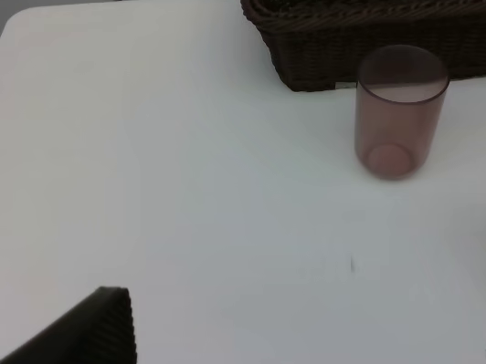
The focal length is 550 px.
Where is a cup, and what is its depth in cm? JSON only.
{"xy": [401, 110], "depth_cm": 40.6}
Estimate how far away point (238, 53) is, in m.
0.603
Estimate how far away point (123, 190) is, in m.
0.484
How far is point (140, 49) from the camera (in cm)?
61.2
